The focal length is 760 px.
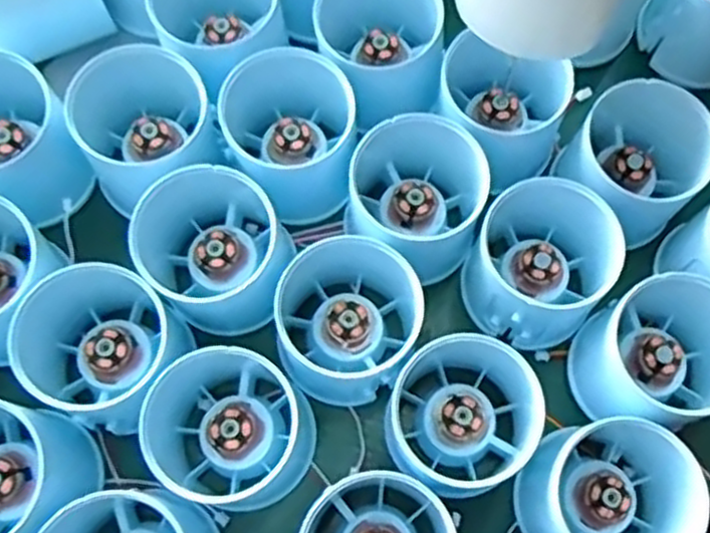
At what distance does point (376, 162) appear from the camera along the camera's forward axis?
1.035 feet

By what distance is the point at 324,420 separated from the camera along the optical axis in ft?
0.985

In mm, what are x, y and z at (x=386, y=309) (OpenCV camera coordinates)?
(13, 18, 312)

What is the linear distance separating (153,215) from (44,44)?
9.5 cm

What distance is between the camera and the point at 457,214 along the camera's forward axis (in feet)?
1.068

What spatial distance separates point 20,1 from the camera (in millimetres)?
319

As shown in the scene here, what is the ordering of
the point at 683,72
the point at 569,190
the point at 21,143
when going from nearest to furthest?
the point at 569,190 → the point at 21,143 → the point at 683,72

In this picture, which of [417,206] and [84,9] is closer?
[417,206]

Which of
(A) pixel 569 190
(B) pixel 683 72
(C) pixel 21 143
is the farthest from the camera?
(B) pixel 683 72

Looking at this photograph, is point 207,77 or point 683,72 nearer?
point 207,77

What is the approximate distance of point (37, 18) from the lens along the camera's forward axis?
1.067 feet

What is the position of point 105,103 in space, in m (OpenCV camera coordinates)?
(-0.102, -0.067, 0.321)

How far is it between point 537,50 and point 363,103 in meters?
0.078

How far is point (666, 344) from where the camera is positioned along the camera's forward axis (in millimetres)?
275

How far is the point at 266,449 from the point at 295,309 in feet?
0.186

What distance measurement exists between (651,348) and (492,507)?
0.085 m

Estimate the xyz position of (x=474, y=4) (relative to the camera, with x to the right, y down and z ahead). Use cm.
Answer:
(3.9, -8.6, 24.9)

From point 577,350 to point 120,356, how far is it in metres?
0.177

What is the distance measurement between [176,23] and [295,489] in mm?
207

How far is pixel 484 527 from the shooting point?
0.932ft

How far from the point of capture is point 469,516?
28.5cm

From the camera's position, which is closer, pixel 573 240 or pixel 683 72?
pixel 573 240

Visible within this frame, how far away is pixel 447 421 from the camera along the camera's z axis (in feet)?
0.883
